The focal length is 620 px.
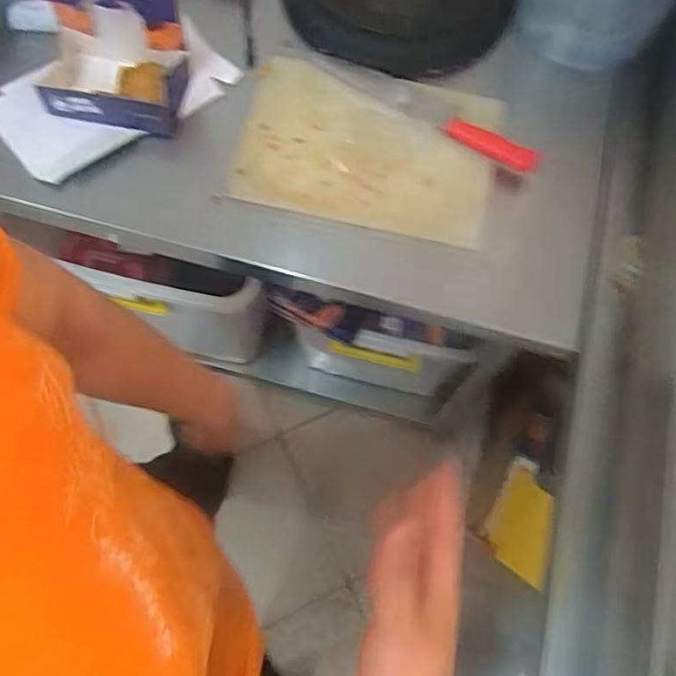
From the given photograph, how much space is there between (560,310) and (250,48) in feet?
2.00

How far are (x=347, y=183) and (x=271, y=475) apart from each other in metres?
0.92

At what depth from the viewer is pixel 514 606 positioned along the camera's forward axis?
131.0cm

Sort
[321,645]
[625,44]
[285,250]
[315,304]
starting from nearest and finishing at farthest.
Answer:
[285,250]
[625,44]
[315,304]
[321,645]

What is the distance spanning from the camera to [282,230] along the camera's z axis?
0.82 meters

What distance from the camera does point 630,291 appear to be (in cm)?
82.4

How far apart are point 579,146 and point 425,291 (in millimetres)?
440

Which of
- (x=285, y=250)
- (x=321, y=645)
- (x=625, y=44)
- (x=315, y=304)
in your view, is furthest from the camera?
(x=321, y=645)

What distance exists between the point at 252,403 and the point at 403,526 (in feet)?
4.29

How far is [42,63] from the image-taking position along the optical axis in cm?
89.7

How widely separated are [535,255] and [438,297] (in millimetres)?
151

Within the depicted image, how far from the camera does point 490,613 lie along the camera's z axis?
134.0 cm

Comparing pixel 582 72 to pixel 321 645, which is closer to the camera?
pixel 582 72

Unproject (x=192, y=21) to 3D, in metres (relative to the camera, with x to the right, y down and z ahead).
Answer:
(-0.222, -0.483, 0.972)

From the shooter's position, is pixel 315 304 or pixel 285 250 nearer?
pixel 285 250

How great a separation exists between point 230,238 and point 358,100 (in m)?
0.28

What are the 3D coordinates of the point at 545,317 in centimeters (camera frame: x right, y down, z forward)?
(26.3, -2.6, 78.1)

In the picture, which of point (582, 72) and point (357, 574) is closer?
point (582, 72)

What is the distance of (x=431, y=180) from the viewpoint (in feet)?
2.76

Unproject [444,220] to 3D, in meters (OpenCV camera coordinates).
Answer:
(0.142, -0.155, 0.831)

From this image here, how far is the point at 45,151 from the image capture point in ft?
2.81

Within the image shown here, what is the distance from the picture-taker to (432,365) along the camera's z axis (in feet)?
4.47

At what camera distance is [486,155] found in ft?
2.83
